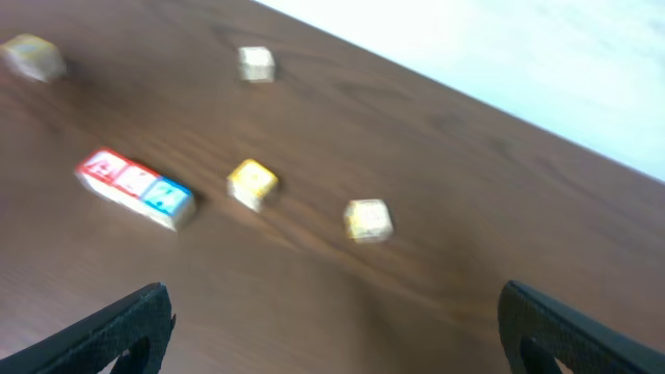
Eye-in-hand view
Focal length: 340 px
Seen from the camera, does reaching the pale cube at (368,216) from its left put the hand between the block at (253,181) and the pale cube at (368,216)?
yes

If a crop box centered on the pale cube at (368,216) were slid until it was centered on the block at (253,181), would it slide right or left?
left

